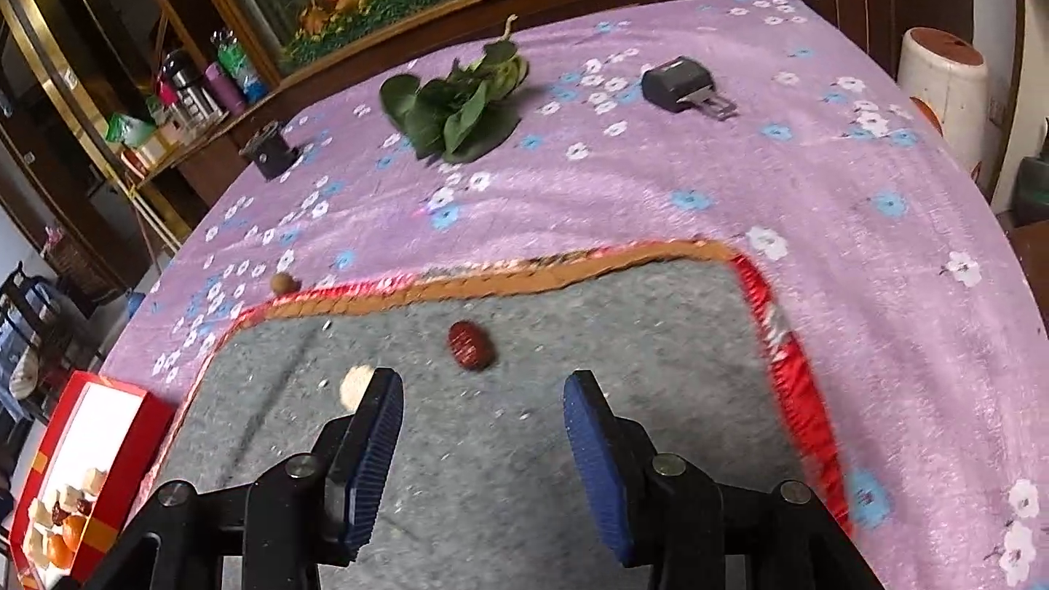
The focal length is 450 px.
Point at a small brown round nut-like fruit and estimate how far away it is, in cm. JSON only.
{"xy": [468, 341], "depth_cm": 21.5}
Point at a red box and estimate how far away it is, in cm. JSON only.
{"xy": [108, 426], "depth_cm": 31.4}
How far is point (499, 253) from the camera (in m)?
0.270
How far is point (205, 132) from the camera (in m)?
1.481
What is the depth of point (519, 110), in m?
0.412
